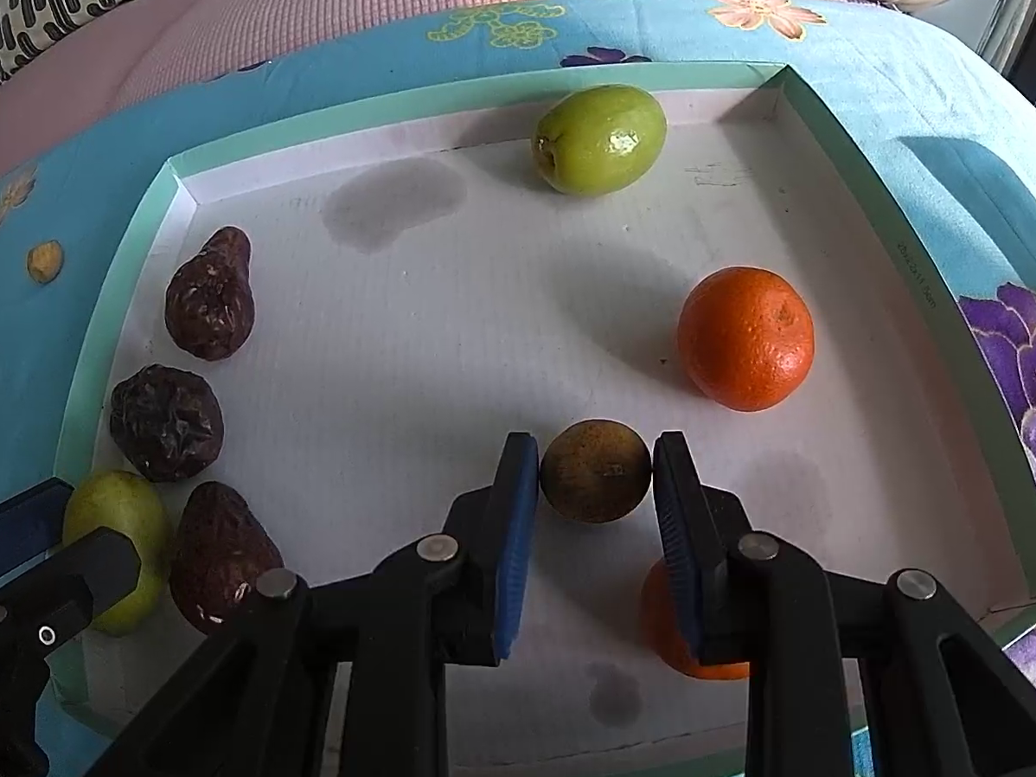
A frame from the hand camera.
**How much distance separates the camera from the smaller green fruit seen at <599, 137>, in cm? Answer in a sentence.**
The range from the camera to the smaller green fruit seen at <599, 137> is 17.1 centimeters.

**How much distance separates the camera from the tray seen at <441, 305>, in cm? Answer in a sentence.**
The range from the camera to the tray seen at <441, 305> is 17.0 centimeters.

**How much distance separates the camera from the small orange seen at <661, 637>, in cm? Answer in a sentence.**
The range from the camera to the small orange seen at <661, 637> is 9.9 centimeters.

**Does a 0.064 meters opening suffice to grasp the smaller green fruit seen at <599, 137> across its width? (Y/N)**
Y.

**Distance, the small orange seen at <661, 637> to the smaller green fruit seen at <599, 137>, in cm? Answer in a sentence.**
The straight-line distance between the small orange seen at <661, 637> and the smaller green fruit seen at <599, 137> is 14.8 centimeters.

